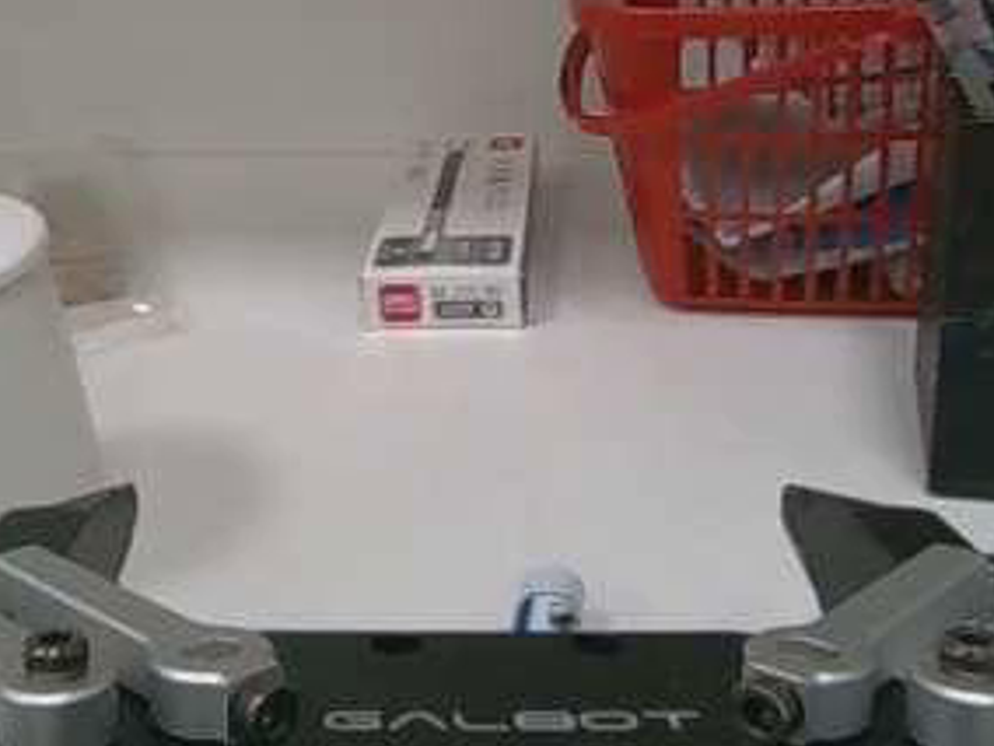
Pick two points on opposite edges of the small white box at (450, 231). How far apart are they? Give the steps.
Real size ≈ 5.7 cm
Edges: (376, 231), (526, 231)
Apparent size = 526 - 376 = 150 px
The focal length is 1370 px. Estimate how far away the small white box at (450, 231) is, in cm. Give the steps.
Depth = focal length · real size / apparent size = 1370 · 5.7 / 150 = 52.1 cm
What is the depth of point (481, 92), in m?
0.641
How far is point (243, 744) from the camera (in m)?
0.116
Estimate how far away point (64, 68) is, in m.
0.684
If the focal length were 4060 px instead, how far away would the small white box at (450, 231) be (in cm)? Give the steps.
Depth = focal length · real size / apparent size = 4060 · 5.7 / 150 = 154.3 cm
